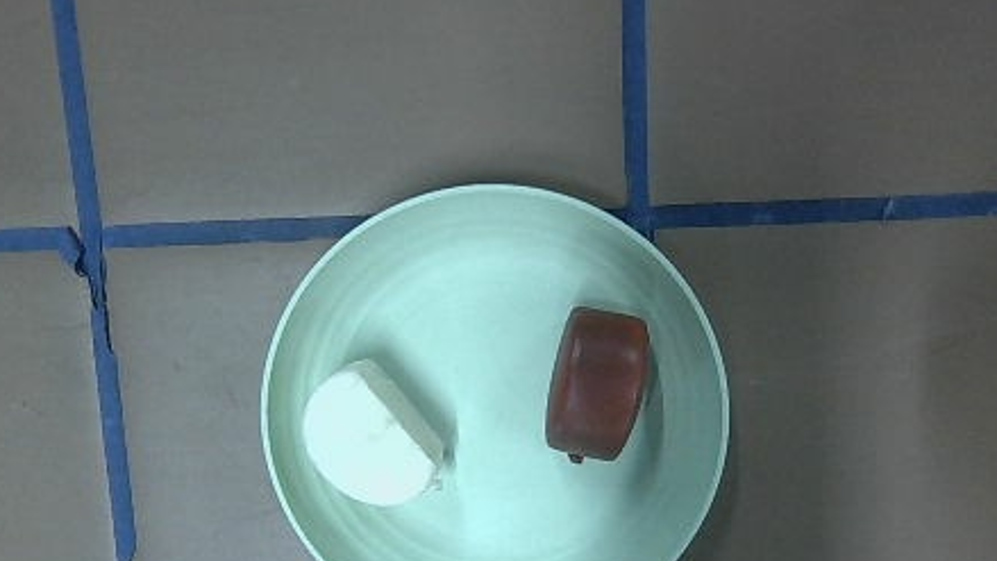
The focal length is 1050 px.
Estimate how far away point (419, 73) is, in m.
0.45
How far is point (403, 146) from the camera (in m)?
0.45
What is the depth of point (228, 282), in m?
0.47
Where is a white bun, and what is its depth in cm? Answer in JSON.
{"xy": [373, 437], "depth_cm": 43.6}
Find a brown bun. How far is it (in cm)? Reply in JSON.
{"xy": [598, 380], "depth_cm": 42.7}
